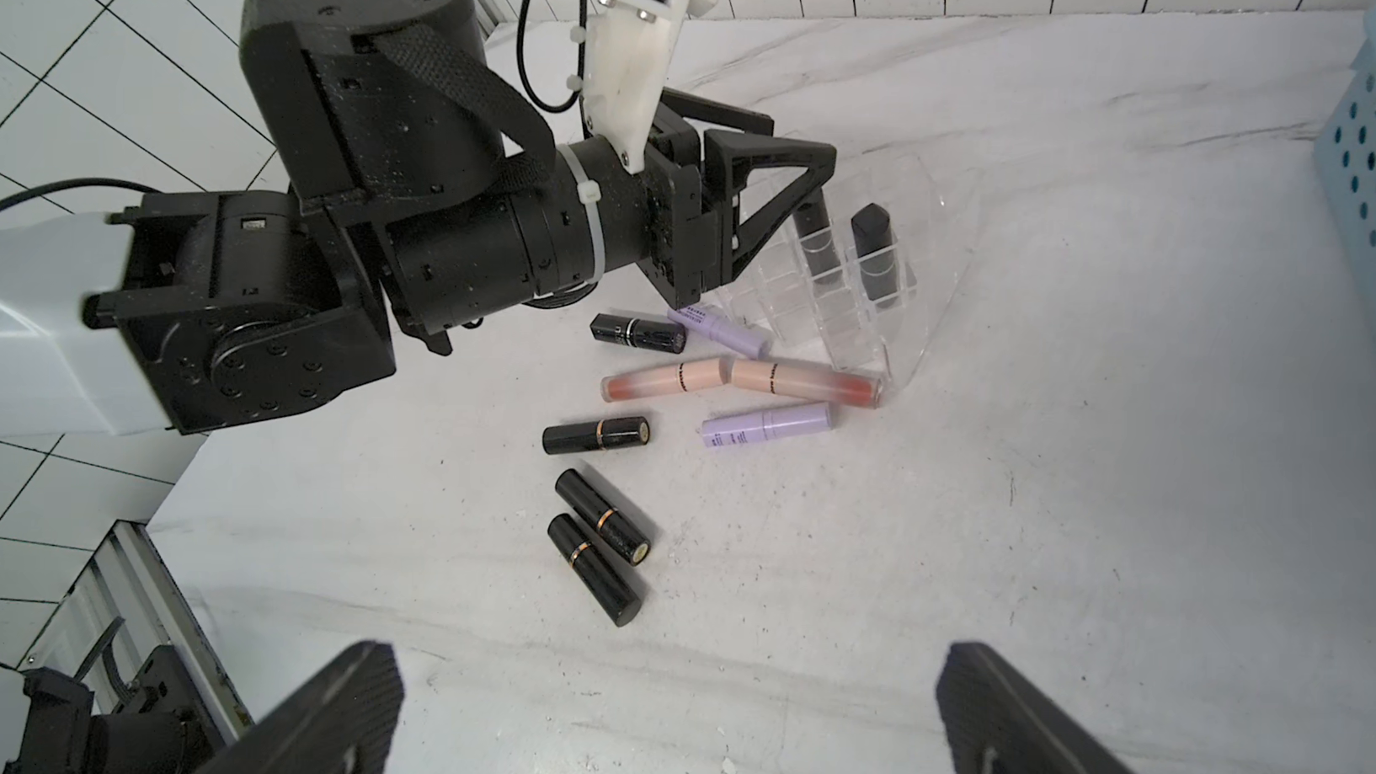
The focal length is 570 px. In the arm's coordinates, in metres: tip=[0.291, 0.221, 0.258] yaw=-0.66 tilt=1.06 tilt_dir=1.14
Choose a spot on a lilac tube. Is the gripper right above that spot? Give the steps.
Lilac tube: at (771, 424)
Where the gripper would land: (848, 709)
Gap right in the picture: about -0.023 m
Gap up in the picture: about 0.142 m
Picture right, in the arm's axes = (cos(yaw), sin(yaw)) = (cos(-0.66), sin(-0.66)) = (0.790, -0.613)
Picture up, in the arm's axes = (-sin(yaw), cos(yaw)) = (0.613, 0.790)
Move = gap right * picture right + gap up * picture up = -0.023 * (0.790, -0.613) + 0.142 * (0.613, 0.790) = (0.069, 0.126) m
Target = tip + move = (0.291, 0.221) + (0.069, 0.126) = (0.360, 0.347) m
Length of the move = sqrt(0.069^2 + 0.126^2) = 0.144 m
Lined up (within 0.02 m)? 0.144 >= 0.02, so no
